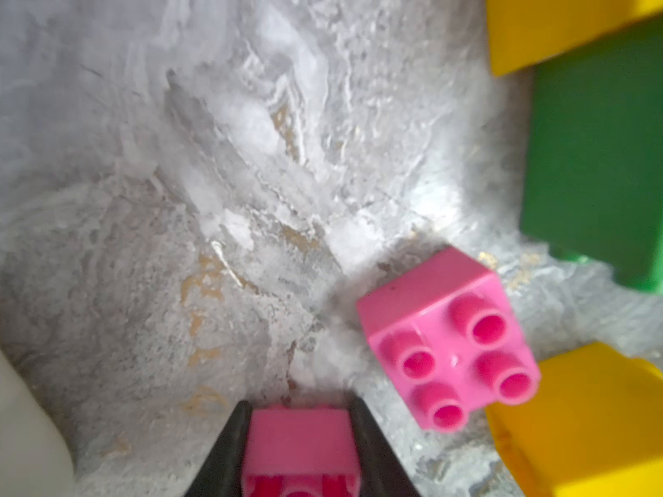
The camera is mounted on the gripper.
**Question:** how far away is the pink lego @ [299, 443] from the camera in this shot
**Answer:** I'd say 7.6 centimetres.

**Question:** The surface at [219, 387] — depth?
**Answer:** About 9.0 centimetres.

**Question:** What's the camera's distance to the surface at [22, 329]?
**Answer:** 7.8 centimetres or so.

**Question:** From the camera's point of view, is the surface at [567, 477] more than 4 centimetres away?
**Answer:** yes

